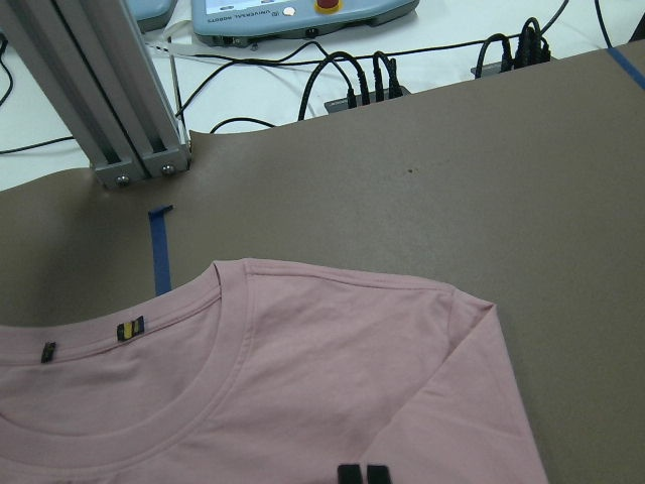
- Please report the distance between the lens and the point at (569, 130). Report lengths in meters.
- 0.358 m
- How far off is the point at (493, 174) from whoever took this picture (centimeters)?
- 33.8 cm
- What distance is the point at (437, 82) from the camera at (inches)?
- 21.6 in
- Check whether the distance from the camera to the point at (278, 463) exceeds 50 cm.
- no
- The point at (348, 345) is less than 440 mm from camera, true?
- yes
